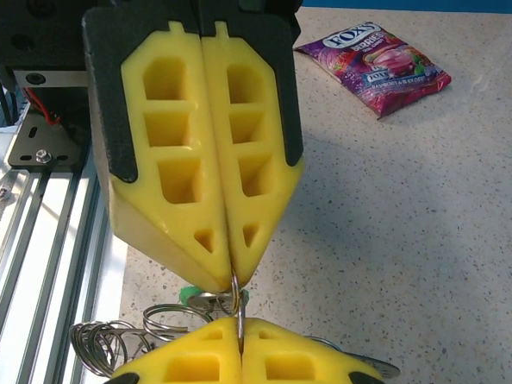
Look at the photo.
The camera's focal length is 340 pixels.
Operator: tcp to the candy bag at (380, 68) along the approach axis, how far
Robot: 37.8 cm.
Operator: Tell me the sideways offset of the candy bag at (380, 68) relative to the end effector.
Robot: Right by 17.2 cm.
